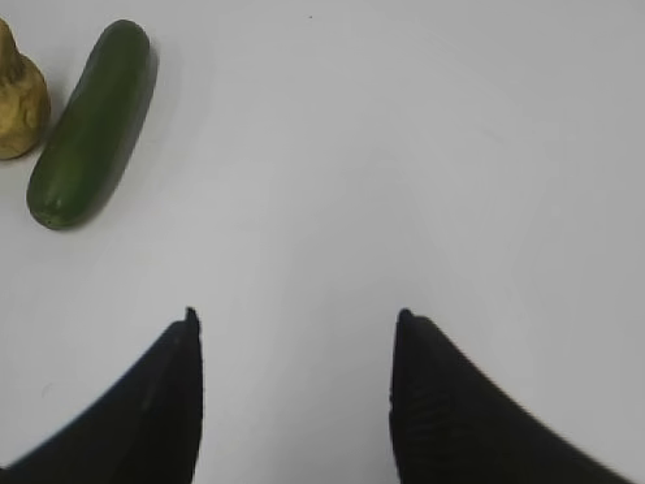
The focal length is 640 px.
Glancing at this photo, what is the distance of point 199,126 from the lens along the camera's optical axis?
44.4cm

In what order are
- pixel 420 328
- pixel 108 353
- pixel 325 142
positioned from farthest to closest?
1. pixel 325 142
2. pixel 108 353
3. pixel 420 328

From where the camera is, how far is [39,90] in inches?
15.92

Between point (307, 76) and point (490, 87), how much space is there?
0.137 m

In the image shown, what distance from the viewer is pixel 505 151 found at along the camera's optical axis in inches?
17.55

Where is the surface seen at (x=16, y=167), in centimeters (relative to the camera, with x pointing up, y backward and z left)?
(4.9, -41.6, 20.2)

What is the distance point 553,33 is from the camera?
51.9 cm

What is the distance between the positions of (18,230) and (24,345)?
3.09 inches

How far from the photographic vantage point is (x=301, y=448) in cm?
32.9

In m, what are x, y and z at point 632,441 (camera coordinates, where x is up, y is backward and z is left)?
(-0.103, -0.340, -0.160)

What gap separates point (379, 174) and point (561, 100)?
157 millimetres

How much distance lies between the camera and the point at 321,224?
0.404 metres

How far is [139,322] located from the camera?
361 mm

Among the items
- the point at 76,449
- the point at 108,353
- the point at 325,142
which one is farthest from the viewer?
the point at 325,142

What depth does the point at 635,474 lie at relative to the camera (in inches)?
13.04

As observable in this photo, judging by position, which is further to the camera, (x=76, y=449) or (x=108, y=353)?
(x=108, y=353)

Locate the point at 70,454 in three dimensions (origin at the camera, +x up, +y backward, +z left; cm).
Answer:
(-2.5, -7.5, 3.0)

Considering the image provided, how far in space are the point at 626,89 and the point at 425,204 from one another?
196 mm

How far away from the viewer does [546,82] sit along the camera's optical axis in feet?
1.597

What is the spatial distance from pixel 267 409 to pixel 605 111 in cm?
32.7

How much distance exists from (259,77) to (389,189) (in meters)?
0.137

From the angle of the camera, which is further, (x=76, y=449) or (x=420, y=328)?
(x=420, y=328)

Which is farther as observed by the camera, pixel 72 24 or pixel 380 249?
pixel 72 24
